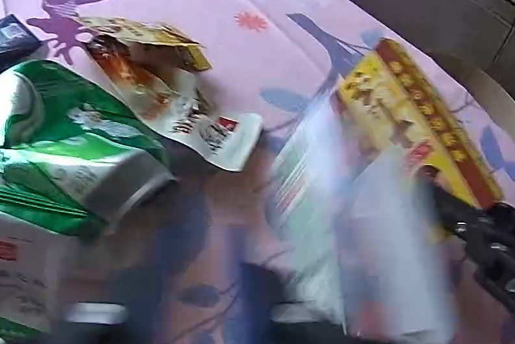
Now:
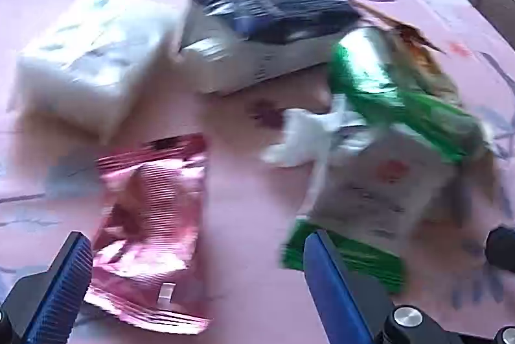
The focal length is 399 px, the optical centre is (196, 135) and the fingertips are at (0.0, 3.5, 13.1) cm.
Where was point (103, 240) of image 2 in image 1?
out of view
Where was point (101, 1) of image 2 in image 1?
out of view
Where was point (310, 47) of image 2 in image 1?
out of view
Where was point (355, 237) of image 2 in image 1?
[3, 315]
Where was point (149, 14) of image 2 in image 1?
out of view
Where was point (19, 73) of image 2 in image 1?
out of view
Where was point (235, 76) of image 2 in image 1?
out of view
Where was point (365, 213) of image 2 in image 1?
[6, 290]
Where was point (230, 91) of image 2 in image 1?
out of view
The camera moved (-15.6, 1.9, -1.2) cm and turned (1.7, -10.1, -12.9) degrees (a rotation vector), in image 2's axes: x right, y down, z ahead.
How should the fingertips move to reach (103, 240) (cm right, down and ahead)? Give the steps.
In image 1: out of view, so can't triangulate
Estimated depth ≈ 15.3 cm
Right of the camera ≈ -3.7 cm
Down from the camera ≈ 4.2 cm
Offset = (right, down, depth) - fingertips = (-3.7, 4.2, 15.3) - (0.0, 3.5, 13.1) = (-3.7, 0.7, 2.2) cm
Between the fingers? no
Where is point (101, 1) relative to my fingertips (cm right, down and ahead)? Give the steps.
In image 1: out of view, so can't triangulate
Estimated depth ≈ 22.4 cm
Right of the camera ≈ -5.7 cm
Down from the camera ≈ -8.0 cm
Offset = (right, down, depth) - fingertips = (-5.7, -8.0, 22.4) - (0.0, 3.5, 13.1) = (-5.7, -11.5, 9.3) cm
Between the fingers? no
